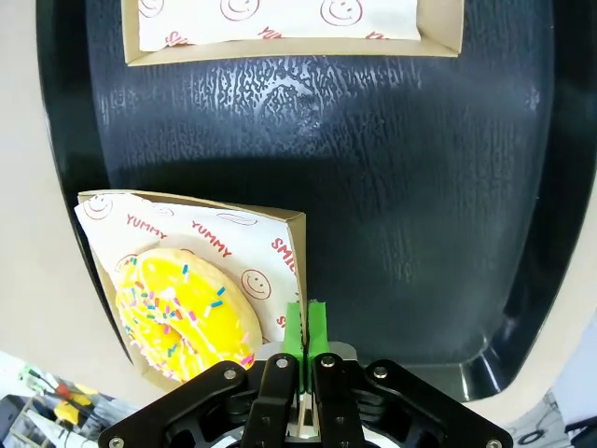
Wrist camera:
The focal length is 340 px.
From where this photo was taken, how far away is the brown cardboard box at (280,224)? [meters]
Around 0.142 meters.
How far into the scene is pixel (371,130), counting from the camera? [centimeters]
Around 15.3 centimeters.
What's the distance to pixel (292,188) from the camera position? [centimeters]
Around 17.1 centimeters.
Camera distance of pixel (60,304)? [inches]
Around 10.3 inches.
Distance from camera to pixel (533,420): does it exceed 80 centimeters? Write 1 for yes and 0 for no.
1
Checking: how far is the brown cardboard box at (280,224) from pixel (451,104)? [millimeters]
Around 98 millimeters.
